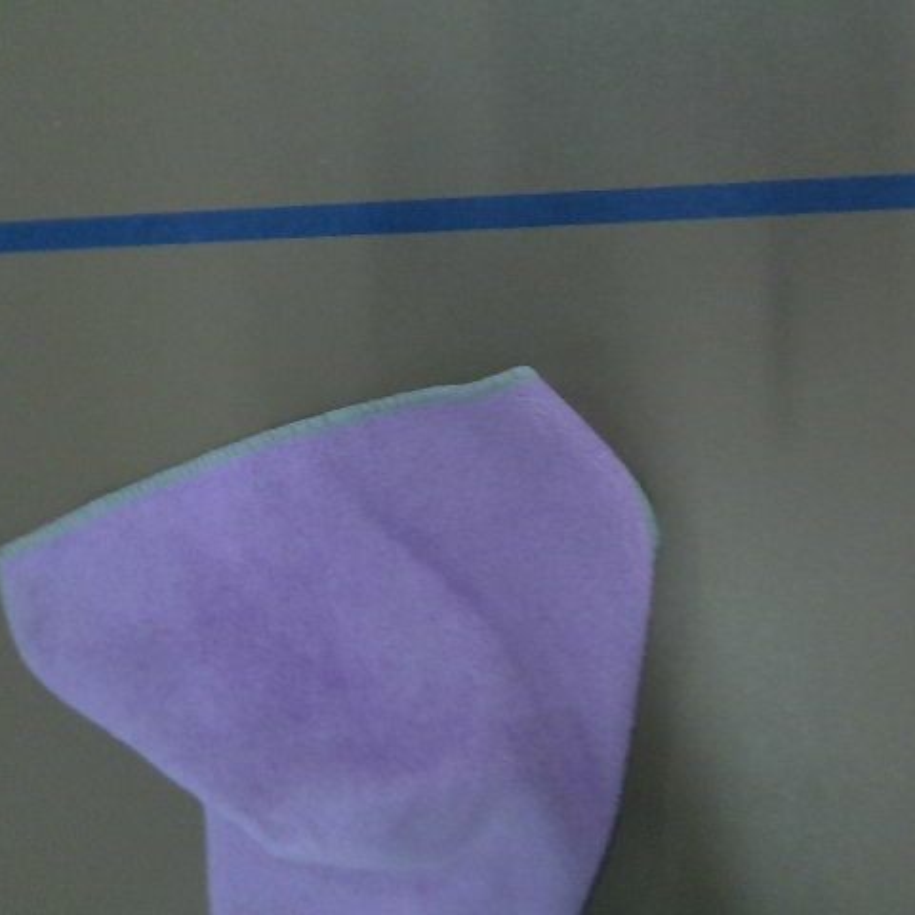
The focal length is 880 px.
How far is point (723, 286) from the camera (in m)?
0.269
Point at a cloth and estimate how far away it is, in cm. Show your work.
Position in the image: (363, 620)
Edge pixels: (148, 758), (648, 602)
Size in pixels = sqrt((648 - 148)^2 + (758 - 602)^2) = 524 px
Real size: about 16.5 cm
Distance = focal length * real size / size in pixels = 880 * 16.5 / 524 = 27.7 cm
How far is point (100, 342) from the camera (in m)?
0.296
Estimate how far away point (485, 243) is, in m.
0.276
